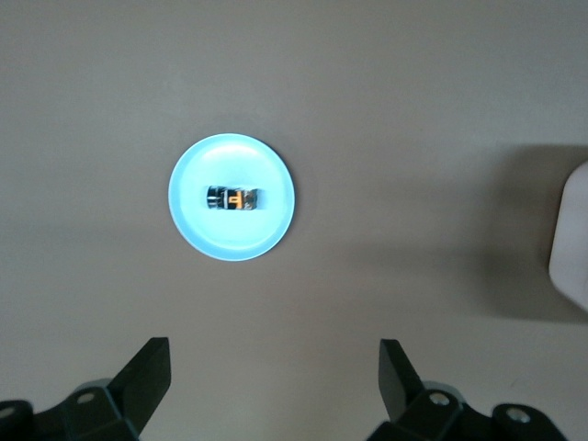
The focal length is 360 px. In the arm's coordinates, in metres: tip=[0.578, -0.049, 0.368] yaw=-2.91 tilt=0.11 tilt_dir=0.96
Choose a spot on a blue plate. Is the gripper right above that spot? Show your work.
Blue plate: at (197, 231)
Going straight down, the gripper lands at: (309, 226)
Offset right in the picture ~ -0.169 m
Offset up in the picture ~ -0.004 m
Picture right, in the arm's axes = (cos(yaw), sin(yaw)) = (cos(-2.91), sin(-2.91)) = (-0.973, -0.230)
Picture up, in the arm's axes = (-sin(yaw), cos(yaw)) = (0.230, -0.973)
Move = offset right * picture right + offset up * picture up = -0.169 * (-0.973, -0.230) + (-0.004) * (0.230, -0.973) = (0.164, 0.043) m
New position = tip + move = (0.578, -0.049) + (0.164, 0.043) = (0.742, -0.006) m
Distance to move = sqrt(0.164**2 + 0.043**2) = 0.170 m
Lined up (within 0.02 m)? 0.170 >= 0.02, so no
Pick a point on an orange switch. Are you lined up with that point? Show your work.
Orange switch: at (231, 198)
Going straight down, the gripper lands at: (309, 226)
Offset right in the picture ~ -0.105 m
Offset up in the picture ~ 0.046 m
Picture right, in the arm's axes = (cos(yaw), sin(yaw)) = (cos(-2.91), sin(-2.91)) = (-0.973, -0.230)
Picture up, in the arm's axes = (-sin(yaw), cos(yaw)) = (0.230, -0.973)
Move = offset right * picture right + offset up * picture up = -0.105 * (-0.973, -0.230) + 0.046 * (0.230, -0.973) = (0.113, -0.021) m
New position = tip + move = (0.578, -0.049) + (0.113, -0.021) = (0.691, -0.070) m
Distance to move = sqrt(0.113**2 + (-0.021)**2) = 0.115 m
Lined up (within 0.02 m)? 0.115 >= 0.02, so no
